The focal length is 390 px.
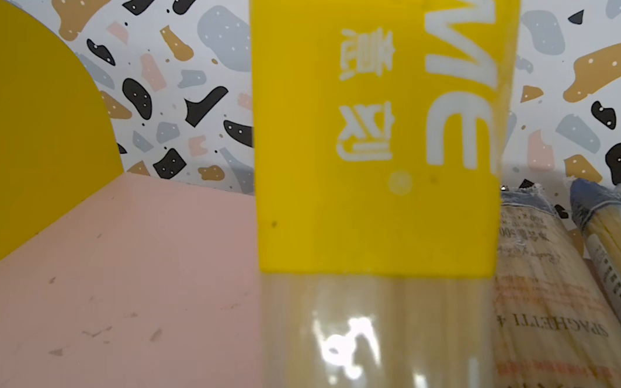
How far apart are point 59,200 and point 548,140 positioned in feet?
1.284

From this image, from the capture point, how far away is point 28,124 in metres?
0.242

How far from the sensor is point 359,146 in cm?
6.3

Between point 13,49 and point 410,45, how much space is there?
238 mm

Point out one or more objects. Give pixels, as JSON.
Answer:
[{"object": "clear pack", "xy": [569, 333]}]

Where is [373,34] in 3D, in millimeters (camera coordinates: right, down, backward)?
(11, -25, -64)

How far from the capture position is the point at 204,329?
0.200 meters

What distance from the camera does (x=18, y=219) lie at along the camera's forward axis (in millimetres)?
247

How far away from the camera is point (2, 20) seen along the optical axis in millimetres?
219

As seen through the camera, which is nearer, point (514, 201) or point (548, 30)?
point (514, 201)

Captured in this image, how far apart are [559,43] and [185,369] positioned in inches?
13.76

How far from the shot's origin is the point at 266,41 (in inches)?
2.80

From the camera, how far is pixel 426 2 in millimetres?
63

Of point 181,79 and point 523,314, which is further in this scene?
point 181,79

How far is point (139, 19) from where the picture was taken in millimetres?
408

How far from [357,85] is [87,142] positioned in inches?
10.31

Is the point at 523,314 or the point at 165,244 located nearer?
the point at 523,314

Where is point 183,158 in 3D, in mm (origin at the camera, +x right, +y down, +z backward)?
(-140, -41, -480)
